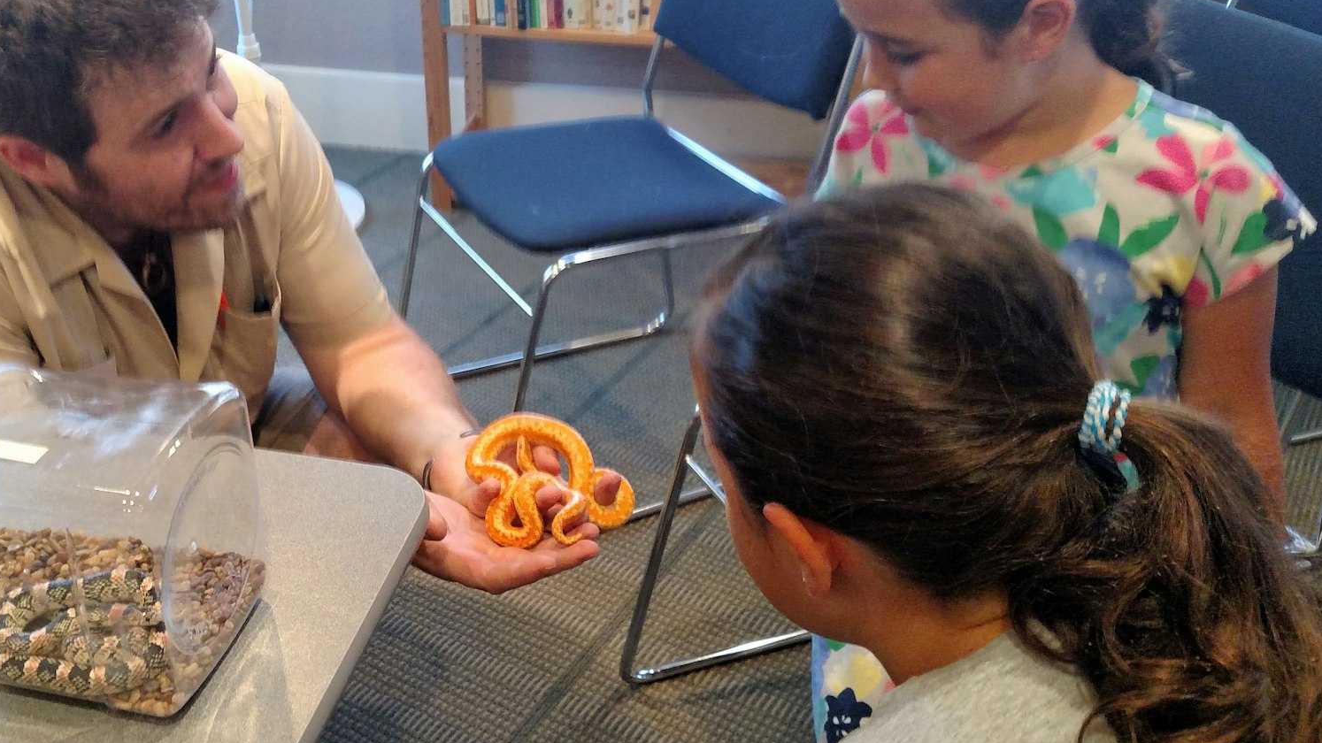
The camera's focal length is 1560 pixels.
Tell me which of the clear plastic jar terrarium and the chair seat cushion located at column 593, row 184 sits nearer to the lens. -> It looks like the clear plastic jar terrarium is nearer.
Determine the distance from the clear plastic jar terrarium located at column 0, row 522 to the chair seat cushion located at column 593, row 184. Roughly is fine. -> 99 cm or so.
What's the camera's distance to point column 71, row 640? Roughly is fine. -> I'd say 89 cm.
